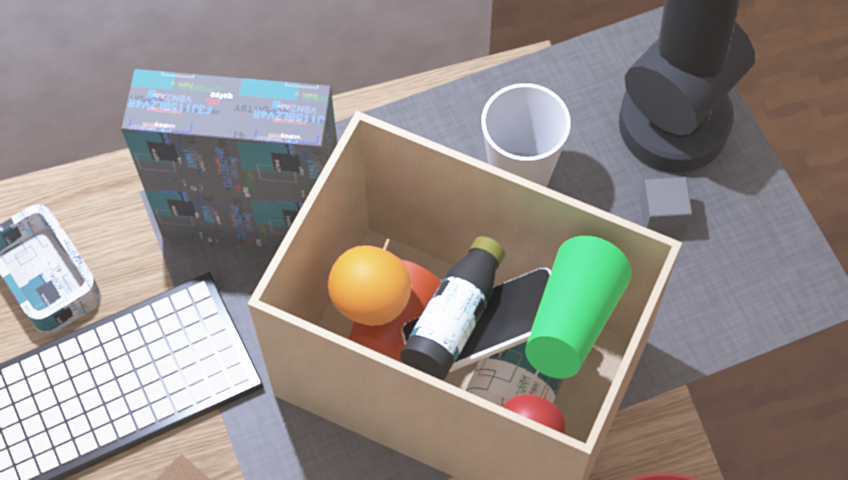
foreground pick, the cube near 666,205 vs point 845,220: the cube near 666,205
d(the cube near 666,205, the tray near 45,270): 2.0 ft
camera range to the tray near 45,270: 4.8 ft
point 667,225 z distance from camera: 4.8 ft
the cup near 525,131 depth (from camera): 4.9 ft
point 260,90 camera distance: 4.2 ft
